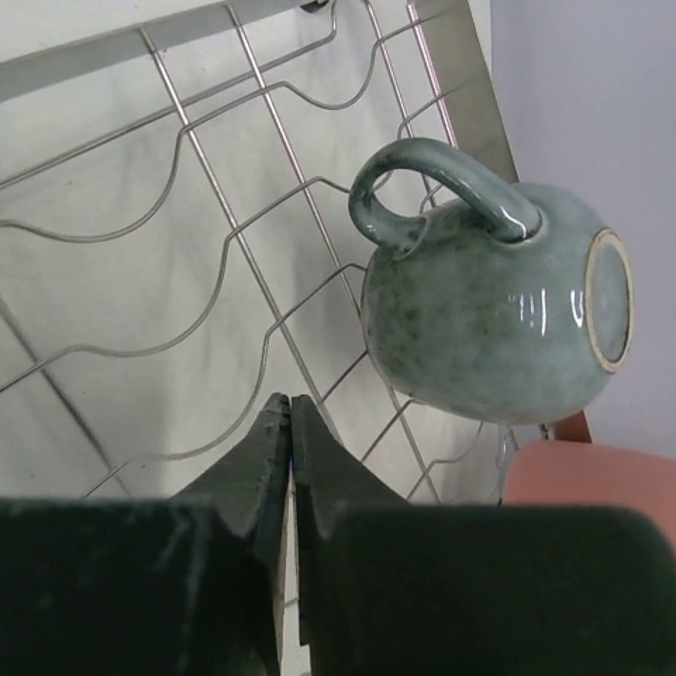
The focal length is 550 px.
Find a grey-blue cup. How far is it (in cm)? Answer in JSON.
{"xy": [496, 303], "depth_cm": 18.7}
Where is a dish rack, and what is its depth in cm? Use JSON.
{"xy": [140, 348], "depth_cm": 21.9}
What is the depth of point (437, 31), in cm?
26.6
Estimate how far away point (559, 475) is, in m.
0.315
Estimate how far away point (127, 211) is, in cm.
21.7
